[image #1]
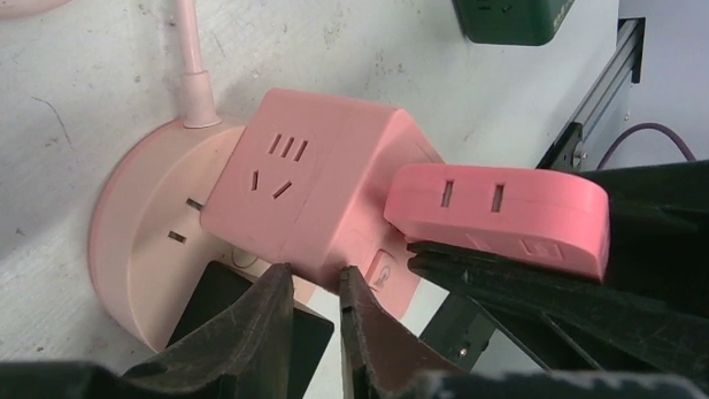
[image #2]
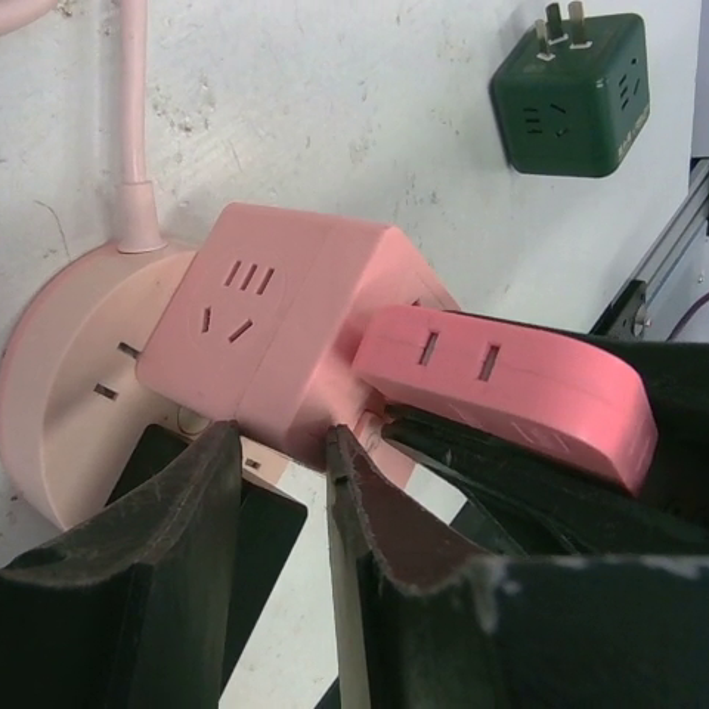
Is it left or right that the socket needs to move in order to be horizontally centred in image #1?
Right

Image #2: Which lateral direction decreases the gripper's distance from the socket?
Right

